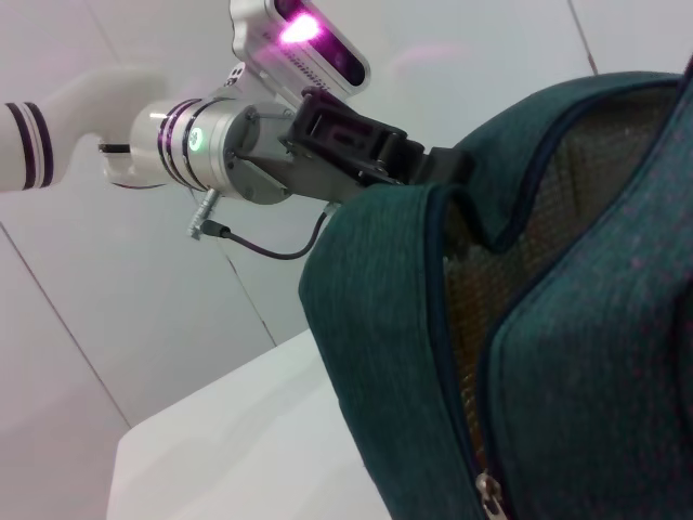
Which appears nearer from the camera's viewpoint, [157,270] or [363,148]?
[363,148]

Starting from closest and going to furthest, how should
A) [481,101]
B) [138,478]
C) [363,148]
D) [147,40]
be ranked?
[363,148], [138,478], [481,101], [147,40]

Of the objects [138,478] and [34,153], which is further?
[138,478]

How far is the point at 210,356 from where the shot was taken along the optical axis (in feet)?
4.309

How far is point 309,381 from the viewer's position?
0.640 meters

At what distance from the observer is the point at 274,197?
0.402m

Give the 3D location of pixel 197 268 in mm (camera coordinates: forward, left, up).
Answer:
(1261, 300, -10)

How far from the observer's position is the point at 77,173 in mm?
1189

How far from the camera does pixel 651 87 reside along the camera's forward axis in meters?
0.264

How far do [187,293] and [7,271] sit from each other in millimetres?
326

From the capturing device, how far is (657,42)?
21.32 inches

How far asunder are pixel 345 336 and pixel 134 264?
1092 mm

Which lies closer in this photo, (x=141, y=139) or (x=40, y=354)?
(x=141, y=139)

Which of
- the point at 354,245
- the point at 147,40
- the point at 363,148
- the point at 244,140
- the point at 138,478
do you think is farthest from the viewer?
the point at 147,40

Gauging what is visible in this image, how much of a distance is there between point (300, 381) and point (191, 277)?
67.1 cm

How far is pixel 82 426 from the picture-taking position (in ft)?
4.376

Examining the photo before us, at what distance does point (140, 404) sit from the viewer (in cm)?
132.5

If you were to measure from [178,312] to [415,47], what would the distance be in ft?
2.291

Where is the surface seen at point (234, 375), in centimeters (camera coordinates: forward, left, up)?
(75.9, 13.8, -13.0)

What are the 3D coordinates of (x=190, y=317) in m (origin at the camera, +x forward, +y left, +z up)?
(1.284, 0.320, -0.108)

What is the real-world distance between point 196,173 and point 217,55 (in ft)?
2.877

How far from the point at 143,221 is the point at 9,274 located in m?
0.266

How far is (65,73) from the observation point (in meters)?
1.165
